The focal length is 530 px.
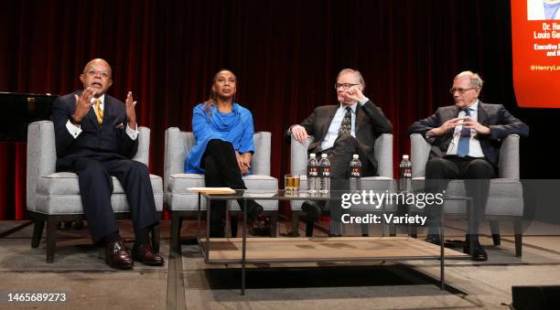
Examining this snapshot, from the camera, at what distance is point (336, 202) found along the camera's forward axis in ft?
7.97

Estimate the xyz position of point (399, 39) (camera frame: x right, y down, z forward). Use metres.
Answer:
(1.16, -1.12, 5.14)

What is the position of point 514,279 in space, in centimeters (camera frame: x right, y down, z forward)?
(101, 54, 228)

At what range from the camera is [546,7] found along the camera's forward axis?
13.9ft

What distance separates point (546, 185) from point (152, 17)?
3.88 meters

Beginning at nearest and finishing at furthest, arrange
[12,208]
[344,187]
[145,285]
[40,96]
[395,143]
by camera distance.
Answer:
1. [145,285]
2. [344,187]
3. [40,96]
4. [12,208]
5. [395,143]

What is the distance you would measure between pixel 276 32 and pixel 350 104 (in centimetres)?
177

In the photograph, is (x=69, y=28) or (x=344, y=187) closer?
(x=344, y=187)

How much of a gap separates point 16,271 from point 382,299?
1.52 m

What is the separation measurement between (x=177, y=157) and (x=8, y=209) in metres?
2.00

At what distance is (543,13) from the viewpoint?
4.27 meters

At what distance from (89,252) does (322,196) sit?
1.38 metres

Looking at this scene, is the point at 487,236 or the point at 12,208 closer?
the point at 487,236

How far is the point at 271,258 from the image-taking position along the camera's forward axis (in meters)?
2.00

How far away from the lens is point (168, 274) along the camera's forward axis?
2.27 meters

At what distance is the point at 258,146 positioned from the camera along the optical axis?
11.0 feet

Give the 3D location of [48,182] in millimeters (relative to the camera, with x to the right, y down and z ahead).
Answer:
(-1101, 130, 2512)

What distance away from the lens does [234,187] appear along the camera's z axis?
2824 millimetres

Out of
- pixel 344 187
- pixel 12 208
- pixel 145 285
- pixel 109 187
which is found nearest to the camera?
pixel 145 285

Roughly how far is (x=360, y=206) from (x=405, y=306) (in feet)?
1.98

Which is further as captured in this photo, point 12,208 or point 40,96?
point 12,208

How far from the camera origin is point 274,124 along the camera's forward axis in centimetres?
488

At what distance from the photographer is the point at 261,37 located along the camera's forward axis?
483cm
